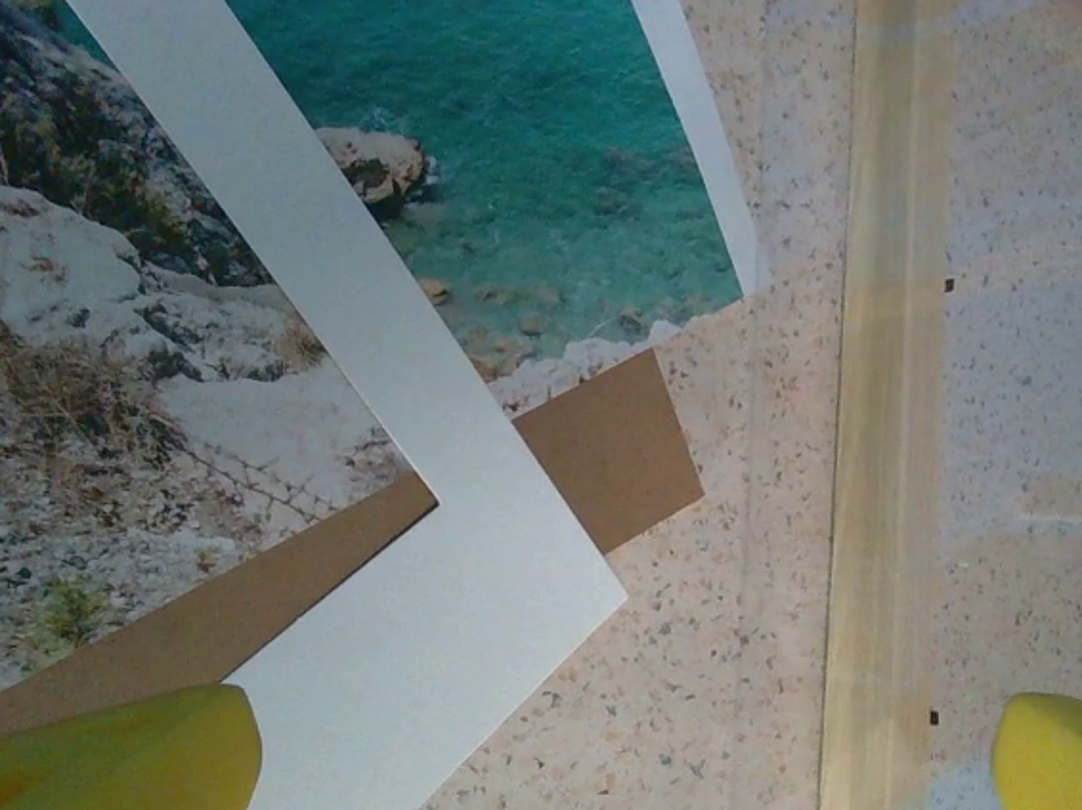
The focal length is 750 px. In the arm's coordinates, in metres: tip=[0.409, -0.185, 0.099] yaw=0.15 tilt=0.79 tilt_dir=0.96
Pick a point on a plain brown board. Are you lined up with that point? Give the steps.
Plain brown board: at (608, 444)
Spot straight below the gripper: (404, 635)
Offset right in the picture ≈ 0.052 m
Offset up in the picture ≈ 0.044 m
Picture right, in the arm's axes = (cos(yaw), sin(yaw)) = (cos(0.15), sin(0.15)) = (0.989, 0.149)
Picture up, in the arm's axes = (-sin(yaw), cos(yaw)) = (-0.149, 0.989)
Move = offset right × picture right + offset up × picture up = 0.052 × (0.989, 0.149) + 0.044 × (-0.149, 0.989) = (0.045, 0.051) m
Goal = tip + move = (0.409, -0.185) + (0.045, 0.051) = (0.454, -0.134) m
Distance to move = √(0.045² + 0.051²) = 0.068 m
Lined up (within 0.02 m)? 0.068 ≥ 0.02, so no
